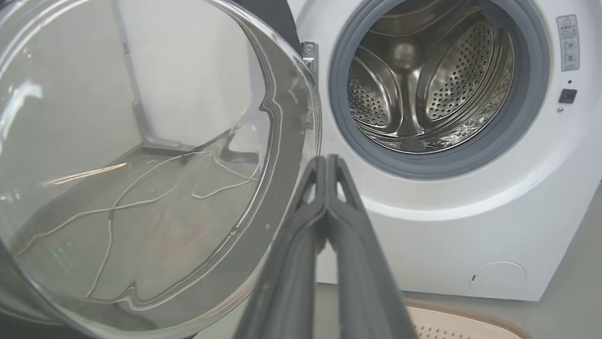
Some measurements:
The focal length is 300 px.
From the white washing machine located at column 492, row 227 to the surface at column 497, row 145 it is 16.3 centimeters.
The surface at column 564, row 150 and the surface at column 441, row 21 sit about 45.2 centimeters from each other.
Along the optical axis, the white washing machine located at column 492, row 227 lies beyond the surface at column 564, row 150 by 9.3 centimeters.
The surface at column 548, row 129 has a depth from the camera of 43.9 centimeters.
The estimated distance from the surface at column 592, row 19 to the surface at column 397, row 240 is 47.8 centimeters.
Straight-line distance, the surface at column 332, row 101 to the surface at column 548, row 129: 35.9 centimeters.
